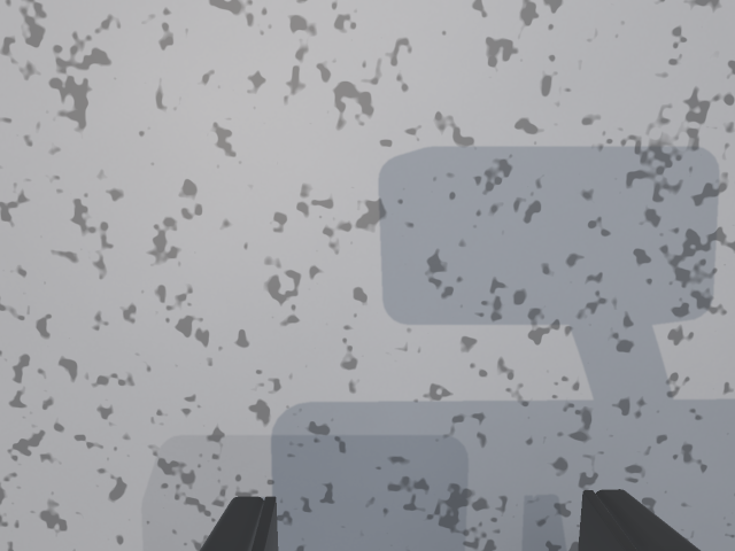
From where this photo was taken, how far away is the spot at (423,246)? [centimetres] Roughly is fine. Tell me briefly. Approximately 12 cm.
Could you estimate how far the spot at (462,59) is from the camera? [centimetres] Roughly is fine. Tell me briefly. Approximately 11 cm.
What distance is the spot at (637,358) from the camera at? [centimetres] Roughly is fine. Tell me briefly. About 12 cm.
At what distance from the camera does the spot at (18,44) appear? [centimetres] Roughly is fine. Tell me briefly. The camera is 11 cm from the spot at (18,44).
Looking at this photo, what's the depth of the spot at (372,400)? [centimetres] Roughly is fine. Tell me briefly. Its depth is about 12 cm.
